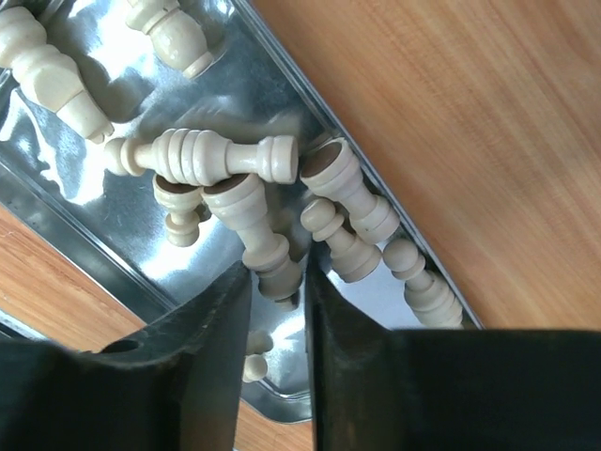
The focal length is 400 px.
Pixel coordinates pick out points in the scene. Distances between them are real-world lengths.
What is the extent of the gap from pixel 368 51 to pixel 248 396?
16.6 cm

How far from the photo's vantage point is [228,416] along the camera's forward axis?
0.10 m

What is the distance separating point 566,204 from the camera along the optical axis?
0.12 metres

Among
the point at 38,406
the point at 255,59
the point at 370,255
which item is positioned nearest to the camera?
the point at 38,406

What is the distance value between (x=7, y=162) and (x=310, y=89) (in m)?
0.12

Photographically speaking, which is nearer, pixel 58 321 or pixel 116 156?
pixel 116 156

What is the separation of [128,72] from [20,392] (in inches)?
4.22

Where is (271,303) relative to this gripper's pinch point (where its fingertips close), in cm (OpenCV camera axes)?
(-0.3, 1.6, 2.2)

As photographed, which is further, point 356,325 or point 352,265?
point 352,265

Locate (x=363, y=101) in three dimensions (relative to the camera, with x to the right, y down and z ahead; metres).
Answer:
(0.018, -0.035, 0.113)

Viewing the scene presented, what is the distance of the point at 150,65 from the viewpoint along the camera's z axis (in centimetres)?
11.4

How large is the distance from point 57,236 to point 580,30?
0.593 feet

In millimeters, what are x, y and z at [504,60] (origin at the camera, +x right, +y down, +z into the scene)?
(51, -41, 101)

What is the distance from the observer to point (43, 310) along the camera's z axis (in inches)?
8.03

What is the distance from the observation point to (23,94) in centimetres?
12.8

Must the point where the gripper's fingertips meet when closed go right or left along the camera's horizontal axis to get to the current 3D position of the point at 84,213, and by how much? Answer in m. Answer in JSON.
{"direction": "left", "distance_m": 0.075}

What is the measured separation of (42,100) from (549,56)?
13.2cm

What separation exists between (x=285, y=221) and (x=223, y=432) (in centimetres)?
7.0

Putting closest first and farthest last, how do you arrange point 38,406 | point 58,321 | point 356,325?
point 38,406, point 356,325, point 58,321

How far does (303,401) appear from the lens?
205mm

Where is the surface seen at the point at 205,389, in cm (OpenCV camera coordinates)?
(-1.8, 3.1, 7.5)

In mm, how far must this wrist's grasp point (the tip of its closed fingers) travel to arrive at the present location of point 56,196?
89

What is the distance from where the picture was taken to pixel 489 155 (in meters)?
0.12

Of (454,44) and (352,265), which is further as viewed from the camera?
(352,265)

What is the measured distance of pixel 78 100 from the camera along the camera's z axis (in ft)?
0.36

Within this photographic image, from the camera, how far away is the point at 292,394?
208 millimetres

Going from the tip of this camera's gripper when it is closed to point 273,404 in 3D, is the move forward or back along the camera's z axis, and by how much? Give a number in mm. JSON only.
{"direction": "forward", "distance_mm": 59}
